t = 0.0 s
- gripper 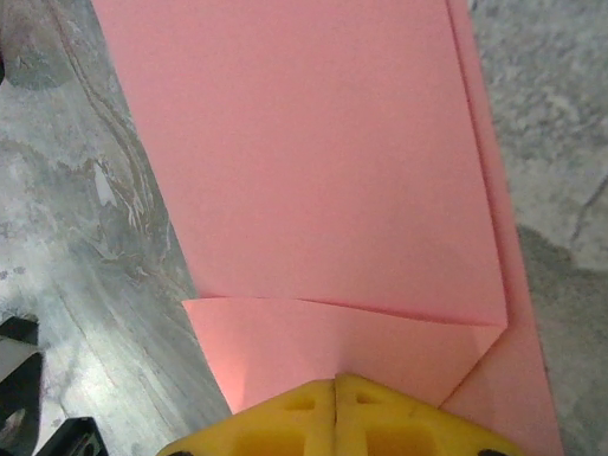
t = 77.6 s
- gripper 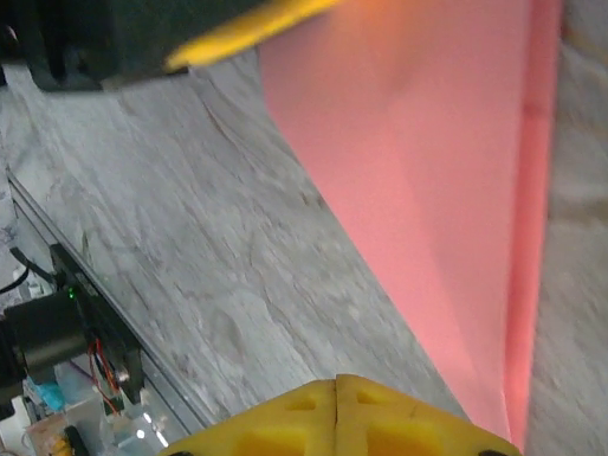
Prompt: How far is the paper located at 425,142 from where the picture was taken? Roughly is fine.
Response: 11 cm

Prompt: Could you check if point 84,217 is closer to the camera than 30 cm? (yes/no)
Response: no

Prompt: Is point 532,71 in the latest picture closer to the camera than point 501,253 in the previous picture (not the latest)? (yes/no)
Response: no

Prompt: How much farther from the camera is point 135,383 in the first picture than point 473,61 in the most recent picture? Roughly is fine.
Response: 15 cm

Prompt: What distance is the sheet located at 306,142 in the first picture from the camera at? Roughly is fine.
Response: 8 cm

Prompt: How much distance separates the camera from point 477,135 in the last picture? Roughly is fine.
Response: 10 cm

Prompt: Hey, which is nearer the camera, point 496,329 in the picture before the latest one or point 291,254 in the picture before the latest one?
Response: point 496,329 in the picture before the latest one

